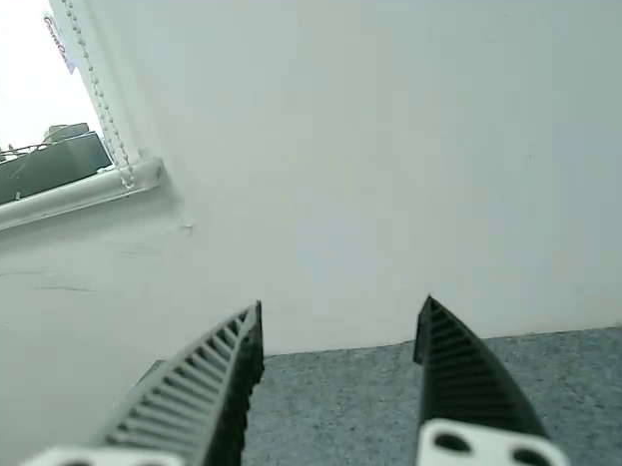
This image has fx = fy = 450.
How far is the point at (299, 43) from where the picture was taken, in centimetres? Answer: around 42.7 cm
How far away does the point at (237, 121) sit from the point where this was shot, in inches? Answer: around 18.6 in
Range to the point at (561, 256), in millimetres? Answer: around 434 mm
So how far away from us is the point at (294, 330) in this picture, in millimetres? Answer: around 554 mm
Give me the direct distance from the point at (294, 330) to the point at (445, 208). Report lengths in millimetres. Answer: around 237 mm
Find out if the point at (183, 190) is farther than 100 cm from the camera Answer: nope
